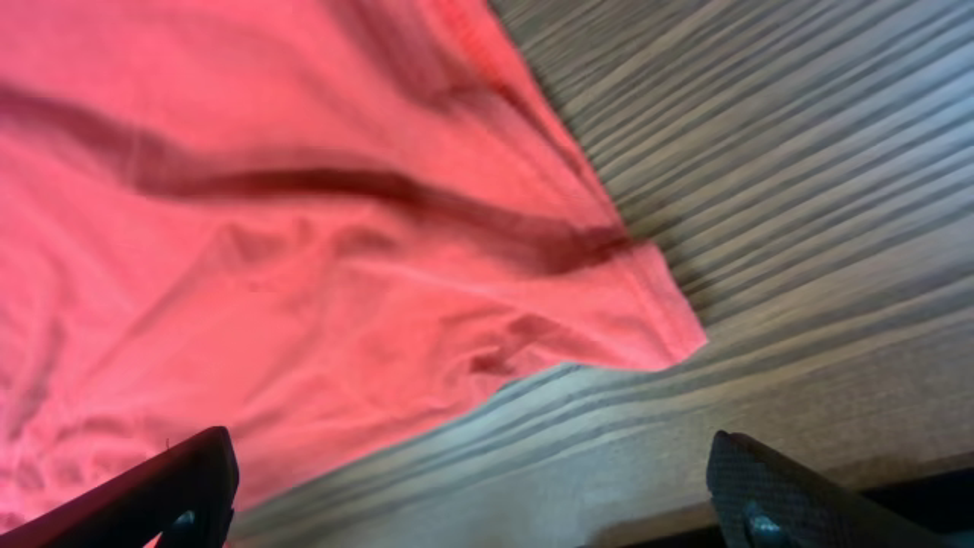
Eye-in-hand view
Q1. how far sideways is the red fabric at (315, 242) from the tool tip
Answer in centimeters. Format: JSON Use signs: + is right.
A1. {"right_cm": -7.5}

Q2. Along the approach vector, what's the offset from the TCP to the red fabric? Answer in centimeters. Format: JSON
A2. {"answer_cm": 13.3}

